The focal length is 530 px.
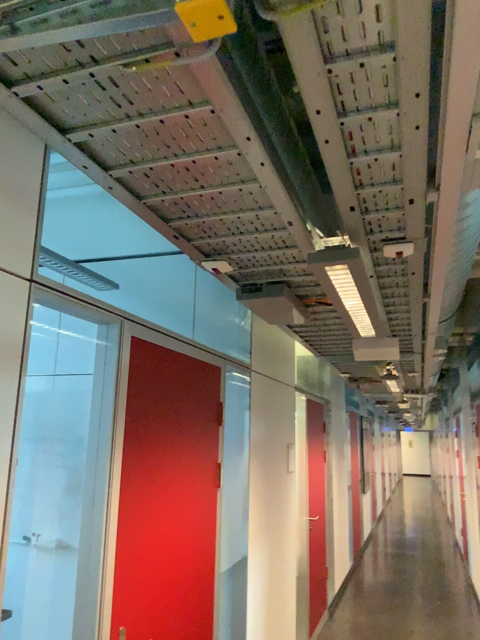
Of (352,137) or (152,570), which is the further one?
(152,570)

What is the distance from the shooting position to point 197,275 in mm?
3529

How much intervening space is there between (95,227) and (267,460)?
202 centimetres

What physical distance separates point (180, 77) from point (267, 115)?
25.4 inches

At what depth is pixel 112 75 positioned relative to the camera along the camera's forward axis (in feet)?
2.85

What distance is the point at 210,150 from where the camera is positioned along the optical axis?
3.60 feet

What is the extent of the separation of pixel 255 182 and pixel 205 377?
148 centimetres

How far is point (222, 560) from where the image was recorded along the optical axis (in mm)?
2660

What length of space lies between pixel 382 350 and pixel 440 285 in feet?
3.75

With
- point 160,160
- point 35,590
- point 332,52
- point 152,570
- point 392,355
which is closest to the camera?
point 332,52

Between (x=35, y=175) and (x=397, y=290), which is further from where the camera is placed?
(x=397, y=290)

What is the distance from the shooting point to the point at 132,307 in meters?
3.59

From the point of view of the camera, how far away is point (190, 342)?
2.41m

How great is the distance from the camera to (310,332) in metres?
3.06

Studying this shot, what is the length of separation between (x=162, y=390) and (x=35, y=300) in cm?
74

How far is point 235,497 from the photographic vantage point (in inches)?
115

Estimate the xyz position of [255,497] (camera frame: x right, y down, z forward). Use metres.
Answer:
(0.10, 1.12, 3.24)

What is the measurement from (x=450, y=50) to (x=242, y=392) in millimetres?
2499

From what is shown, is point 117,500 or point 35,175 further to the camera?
point 117,500

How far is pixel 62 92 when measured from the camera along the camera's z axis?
914 millimetres

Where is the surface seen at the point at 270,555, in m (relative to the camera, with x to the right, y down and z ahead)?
(0.20, 1.59, 3.49)

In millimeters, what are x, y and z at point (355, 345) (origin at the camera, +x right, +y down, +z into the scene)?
(643, 177, 2947)

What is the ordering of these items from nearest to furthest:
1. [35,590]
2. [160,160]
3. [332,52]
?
1. [332,52]
2. [160,160]
3. [35,590]
